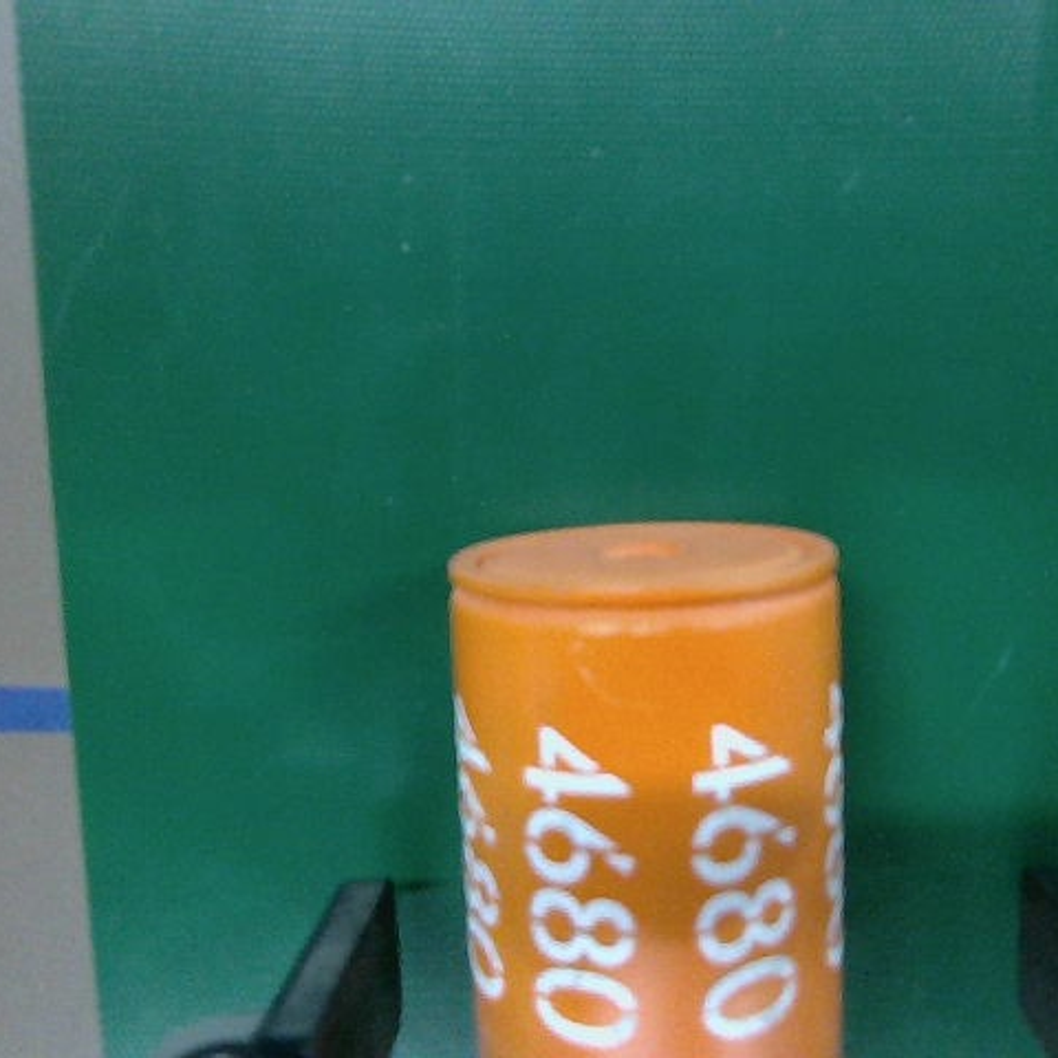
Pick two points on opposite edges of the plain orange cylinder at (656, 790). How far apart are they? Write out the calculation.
Real size ≈ 4.7 cm
Edge pixels: (461, 790), (840, 790)
Apparent size = 840 - 461 = 379 px
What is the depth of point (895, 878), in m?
0.149
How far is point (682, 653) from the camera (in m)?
0.113
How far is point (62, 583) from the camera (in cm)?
13.9
